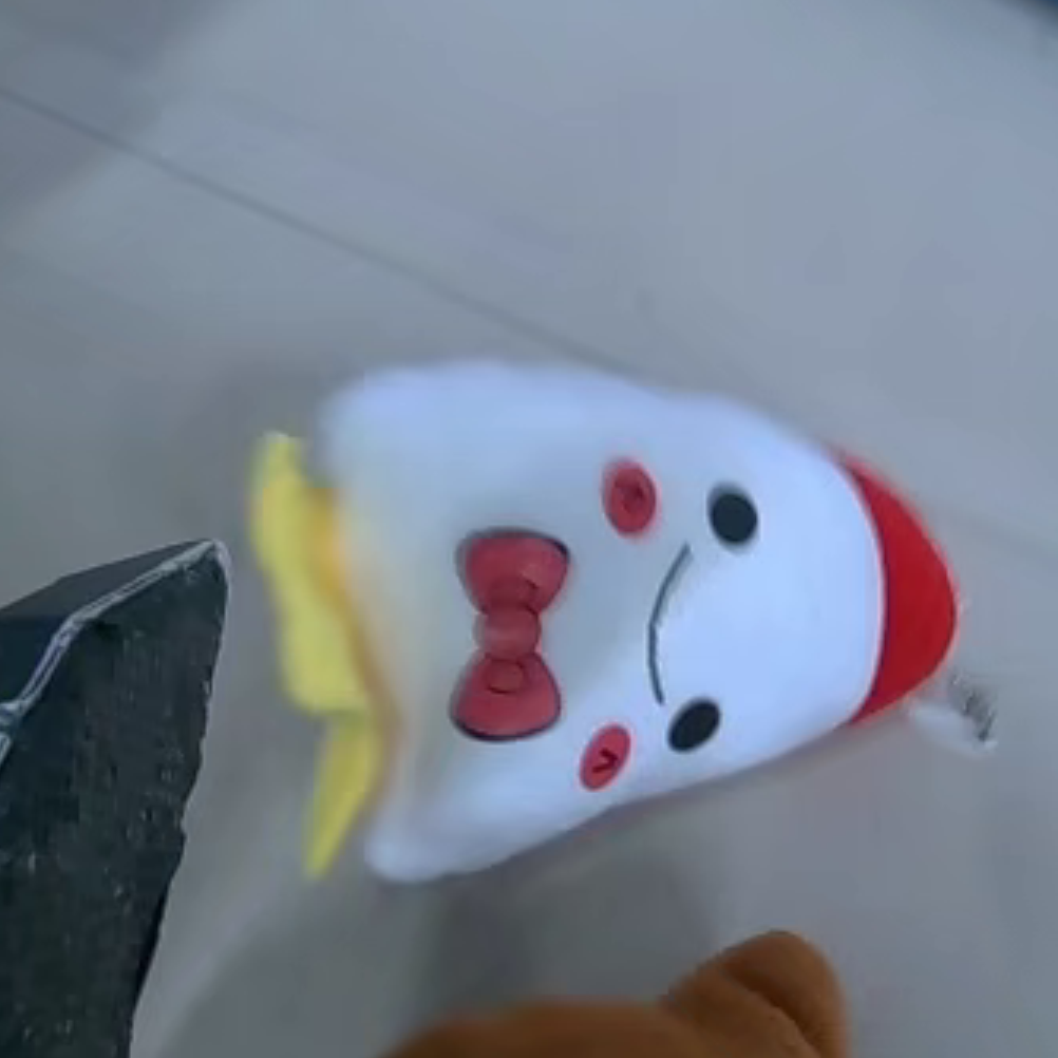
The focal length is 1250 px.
Query: Give your best guess for how wide the white egg-shaped plush chicken is. Reply in plain English.
Result: That'd be about 0.061 meters.
